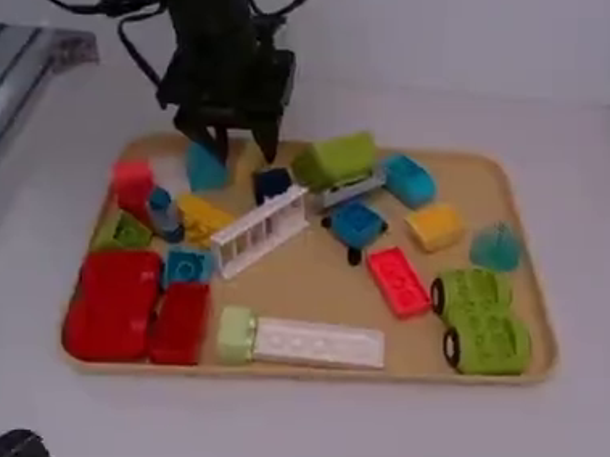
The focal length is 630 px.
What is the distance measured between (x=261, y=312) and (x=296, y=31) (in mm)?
354

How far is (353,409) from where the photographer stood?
0.449 m

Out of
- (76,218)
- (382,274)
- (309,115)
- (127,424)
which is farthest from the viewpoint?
(309,115)

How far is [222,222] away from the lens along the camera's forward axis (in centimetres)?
52.6

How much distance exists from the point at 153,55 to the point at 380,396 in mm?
488

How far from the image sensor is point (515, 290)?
529mm

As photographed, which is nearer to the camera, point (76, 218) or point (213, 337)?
point (213, 337)

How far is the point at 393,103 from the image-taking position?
72.5cm

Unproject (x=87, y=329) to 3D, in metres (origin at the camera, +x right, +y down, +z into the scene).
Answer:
(-0.153, 0.071, 0.456)

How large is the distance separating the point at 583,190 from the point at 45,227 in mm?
517

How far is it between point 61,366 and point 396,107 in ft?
1.470

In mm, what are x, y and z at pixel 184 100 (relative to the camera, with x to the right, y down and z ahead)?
(-94, -100, 502)

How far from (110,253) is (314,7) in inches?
13.98

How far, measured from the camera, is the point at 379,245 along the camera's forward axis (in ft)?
1.829

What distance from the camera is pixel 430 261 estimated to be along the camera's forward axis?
0.548 meters

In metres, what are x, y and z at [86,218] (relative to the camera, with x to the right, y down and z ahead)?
(-0.192, -0.009, 0.570)

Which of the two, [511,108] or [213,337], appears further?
[511,108]

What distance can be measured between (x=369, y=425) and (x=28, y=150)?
1.391 ft

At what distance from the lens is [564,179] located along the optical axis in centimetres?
64.4

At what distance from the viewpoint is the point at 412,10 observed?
680 millimetres

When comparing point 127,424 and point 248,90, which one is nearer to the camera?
point 127,424

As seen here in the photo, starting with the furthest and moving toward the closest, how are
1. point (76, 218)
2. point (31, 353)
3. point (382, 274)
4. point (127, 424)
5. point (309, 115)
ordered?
point (309, 115) → point (76, 218) → point (382, 274) → point (31, 353) → point (127, 424)

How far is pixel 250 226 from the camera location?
1.683ft
